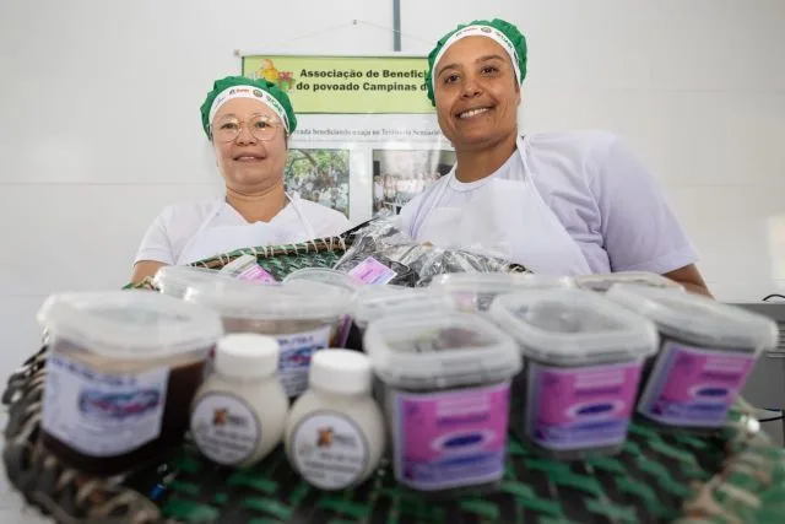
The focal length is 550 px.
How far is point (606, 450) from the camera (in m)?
0.34
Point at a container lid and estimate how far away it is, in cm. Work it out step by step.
Position in the image: (131, 324)
Endpoints: (38, 314), (222, 331)
Size in pixels = √((222 − 38)² + (331 − 314)²) = 185 px
Physical size ≈ 11.3 cm
Depth = focal length × physical size ÷ size in pixels = 550 × 11.3 ÷ 185 = 33.6 cm
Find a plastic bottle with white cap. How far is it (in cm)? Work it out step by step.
Position in the image: (336, 422)
Endpoints: (330, 489), (342, 350)
Size in pixels = √((342 − 330)² + (489 − 350)²) = 140 px
Physical size ≈ 8.0 cm
Depth = focal length × physical size ÷ size in pixels = 550 × 8.0 ÷ 140 = 31.4 cm
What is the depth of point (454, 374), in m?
0.31
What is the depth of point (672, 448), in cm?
35.3
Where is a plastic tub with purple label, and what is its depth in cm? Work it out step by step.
Position in the image: (444, 398)
Endpoints: (431, 315), (461, 491)
Size in pixels = √((461 − 431)² + (491 − 315)²) = 179 px
Physical size ≈ 10.1 cm
Depth = focal length × physical size ÷ size in pixels = 550 × 10.1 ÷ 179 = 31.0 cm
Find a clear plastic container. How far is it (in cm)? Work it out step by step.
Position in the image: (122, 374)
Endpoints: (72, 465), (163, 296)
Size in pixels = √((163 − 72)² + (465 − 296)²) = 192 px
Physical size ≈ 11.0 cm
Depth = focal length × physical size ÷ size in pixels = 550 × 11.0 ÷ 192 = 31.5 cm
